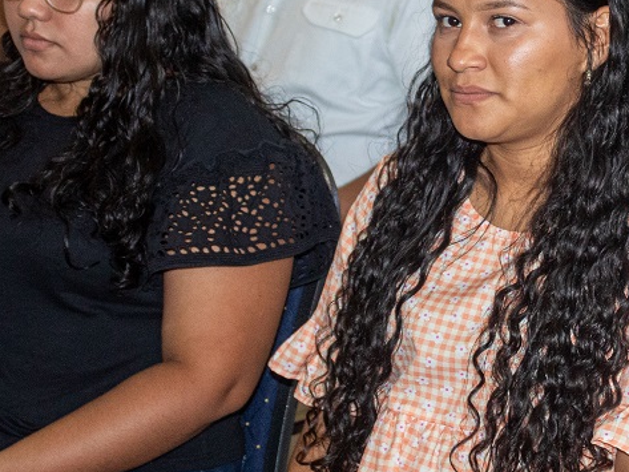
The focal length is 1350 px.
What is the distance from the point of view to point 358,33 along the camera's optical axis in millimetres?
2591

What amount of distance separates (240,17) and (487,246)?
5.02 feet

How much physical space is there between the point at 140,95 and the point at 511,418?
0.59 m

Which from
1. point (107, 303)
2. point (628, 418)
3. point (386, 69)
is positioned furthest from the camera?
point (386, 69)

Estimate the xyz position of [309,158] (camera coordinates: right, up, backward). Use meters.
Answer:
(-0.01, 0.09, -1.60)

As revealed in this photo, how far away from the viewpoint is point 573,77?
132cm

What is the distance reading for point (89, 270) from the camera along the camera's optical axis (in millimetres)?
1538

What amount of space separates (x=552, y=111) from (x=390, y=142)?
1253mm

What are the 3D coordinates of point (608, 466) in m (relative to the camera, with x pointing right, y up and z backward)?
(0.28, -0.22, -1.26)

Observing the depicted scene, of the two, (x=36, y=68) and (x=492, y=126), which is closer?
(x=492, y=126)

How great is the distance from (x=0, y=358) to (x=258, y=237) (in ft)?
1.15

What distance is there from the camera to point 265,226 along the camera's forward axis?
4.94 ft

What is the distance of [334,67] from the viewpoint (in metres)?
2.60

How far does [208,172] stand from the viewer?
5.03 ft

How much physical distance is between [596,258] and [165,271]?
51 cm

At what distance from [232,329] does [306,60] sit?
3.94 feet

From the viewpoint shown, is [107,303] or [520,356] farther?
[107,303]

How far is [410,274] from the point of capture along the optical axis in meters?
1.38

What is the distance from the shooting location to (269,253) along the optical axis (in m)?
1.50

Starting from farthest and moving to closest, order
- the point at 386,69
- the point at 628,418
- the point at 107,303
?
the point at 386,69 > the point at 107,303 > the point at 628,418

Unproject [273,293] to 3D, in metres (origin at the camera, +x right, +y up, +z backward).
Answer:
(-0.05, -0.06, -1.53)

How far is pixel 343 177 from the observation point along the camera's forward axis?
2645 mm
